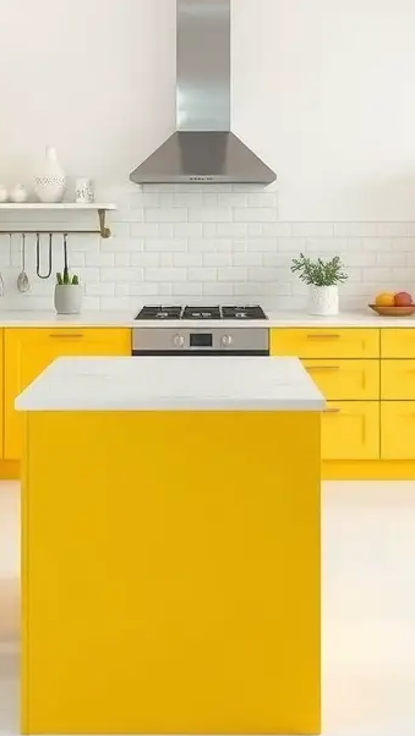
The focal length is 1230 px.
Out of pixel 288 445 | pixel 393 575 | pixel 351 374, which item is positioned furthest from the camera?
pixel 351 374

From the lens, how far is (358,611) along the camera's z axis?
436 cm

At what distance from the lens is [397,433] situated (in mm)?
6309

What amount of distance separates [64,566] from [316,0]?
14.1 feet

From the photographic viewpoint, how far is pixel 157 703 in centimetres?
336

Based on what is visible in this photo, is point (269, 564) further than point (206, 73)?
No

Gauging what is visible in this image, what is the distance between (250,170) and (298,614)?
11.5ft

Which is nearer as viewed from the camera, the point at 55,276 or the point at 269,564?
the point at 269,564

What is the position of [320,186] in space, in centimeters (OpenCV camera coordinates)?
(63, -101, 678)

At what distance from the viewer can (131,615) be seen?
3.35 meters

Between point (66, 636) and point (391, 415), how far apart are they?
3268mm

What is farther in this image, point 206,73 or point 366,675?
point 206,73

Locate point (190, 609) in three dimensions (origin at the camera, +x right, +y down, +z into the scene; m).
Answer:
(-0.05, 0.64, 3.35)

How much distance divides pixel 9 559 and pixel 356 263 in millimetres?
2795

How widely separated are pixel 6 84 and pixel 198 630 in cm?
417

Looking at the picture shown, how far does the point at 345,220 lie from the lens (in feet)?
22.3

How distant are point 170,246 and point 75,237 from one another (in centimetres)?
53

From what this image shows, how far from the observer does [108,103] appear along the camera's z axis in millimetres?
6706

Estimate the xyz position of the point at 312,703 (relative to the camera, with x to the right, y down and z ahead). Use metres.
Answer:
(0.28, 0.89, 3.35)

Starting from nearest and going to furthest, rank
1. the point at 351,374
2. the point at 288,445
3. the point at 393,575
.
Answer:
the point at 288,445 < the point at 393,575 < the point at 351,374

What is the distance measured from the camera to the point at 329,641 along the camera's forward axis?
13.3 ft

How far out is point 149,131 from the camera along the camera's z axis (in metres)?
6.73

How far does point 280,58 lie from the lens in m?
6.70
